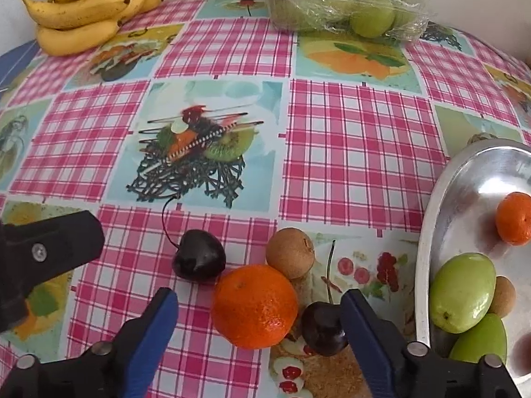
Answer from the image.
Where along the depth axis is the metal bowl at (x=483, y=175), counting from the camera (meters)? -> about 0.153 m
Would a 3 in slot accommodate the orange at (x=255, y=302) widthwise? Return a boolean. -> true
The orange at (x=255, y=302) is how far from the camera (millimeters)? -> about 117 mm
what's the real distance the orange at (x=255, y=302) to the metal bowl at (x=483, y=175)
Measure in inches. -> about 7.0 in
